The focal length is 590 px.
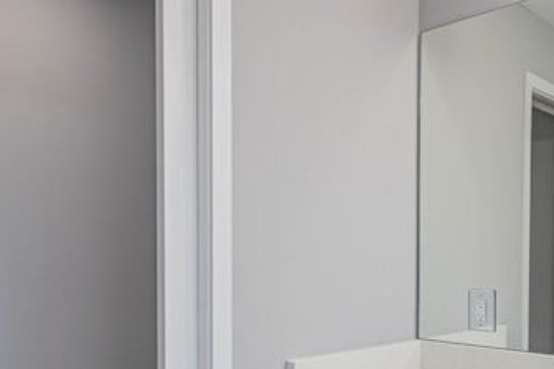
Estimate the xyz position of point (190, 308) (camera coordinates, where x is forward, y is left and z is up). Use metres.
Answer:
(1.44, 0.22, -0.31)

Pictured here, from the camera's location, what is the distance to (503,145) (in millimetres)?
2036

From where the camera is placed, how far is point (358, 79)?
191 cm

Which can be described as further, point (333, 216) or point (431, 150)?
point (431, 150)

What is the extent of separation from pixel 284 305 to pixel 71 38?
1.39 metres

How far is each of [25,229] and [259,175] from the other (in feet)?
3.36

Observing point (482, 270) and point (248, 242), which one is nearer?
point (248, 242)

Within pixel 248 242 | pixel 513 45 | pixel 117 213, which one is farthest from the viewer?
pixel 117 213

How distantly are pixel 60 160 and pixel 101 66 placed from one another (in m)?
0.43

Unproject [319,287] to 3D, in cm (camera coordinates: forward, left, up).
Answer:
(172, -12, -31)

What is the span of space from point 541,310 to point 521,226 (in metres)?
0.28

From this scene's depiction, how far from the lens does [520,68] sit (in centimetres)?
197

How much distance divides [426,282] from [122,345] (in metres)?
1.22

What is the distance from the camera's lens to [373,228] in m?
1.92

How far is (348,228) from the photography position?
1.83 m

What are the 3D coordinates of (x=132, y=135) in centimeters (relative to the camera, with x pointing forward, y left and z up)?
(246, 60, 20)

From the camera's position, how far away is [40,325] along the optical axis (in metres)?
2.11

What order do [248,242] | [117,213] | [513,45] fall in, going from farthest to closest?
[117,213]
[513,45]
[248,242]

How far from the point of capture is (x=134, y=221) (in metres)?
2.42

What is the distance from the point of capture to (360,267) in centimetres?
186

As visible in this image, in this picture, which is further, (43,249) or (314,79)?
(43,249)

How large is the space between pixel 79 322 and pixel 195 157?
3.58ft

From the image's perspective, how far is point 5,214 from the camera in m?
2.06
